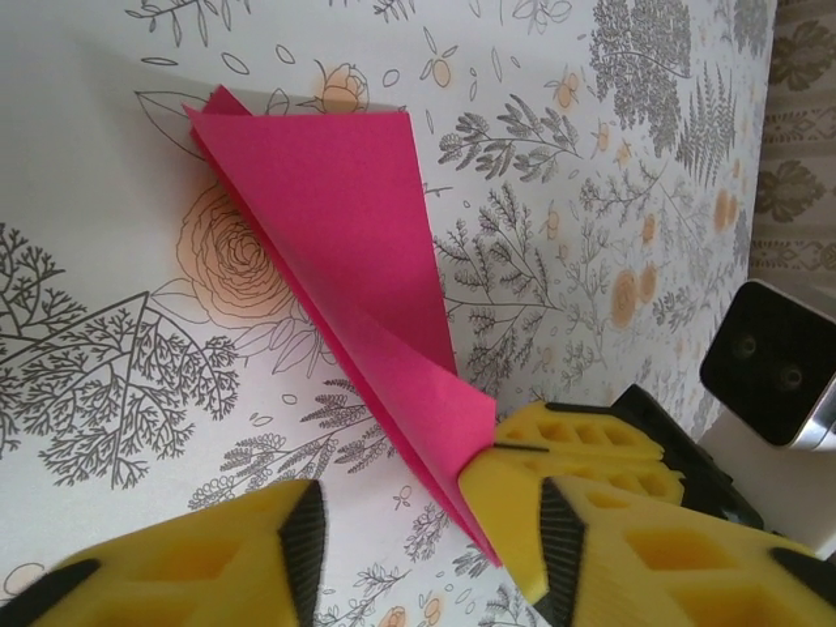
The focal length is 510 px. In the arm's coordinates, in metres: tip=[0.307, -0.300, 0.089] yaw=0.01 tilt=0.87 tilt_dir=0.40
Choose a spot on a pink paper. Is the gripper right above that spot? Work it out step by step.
Pink paper: at (327, 186)
Spot straight below the gripper: (237, 412)
Error right in the picture ≈ 0.029 m
Error up in the picture ≈ 0.064 m
Picture right, in the arm's axes = (cos(yaw), sin(yaw)) = (cos(0.01), sin(0.01)) = (1.000, 0.010)
Picture up, in the arm's axes = (-sin(yaw), cos(yaw)) = (-0.010, 1.000)
Move = error right × picture right + error up × picture up = 0.029 × (1.000, 0.010) + 0.064 × (-0.010, 1.000) = (0.028, 0.064) m
Target = tip + move = (0.307, -0.300) + (0.028, 0.064) = (0.335, -0.236) m
Distance to move = √(0.028² + 0.064²) = 0.070 m
Lined up (within 0.02 m)? 0.070 ≥ 0.02, so no
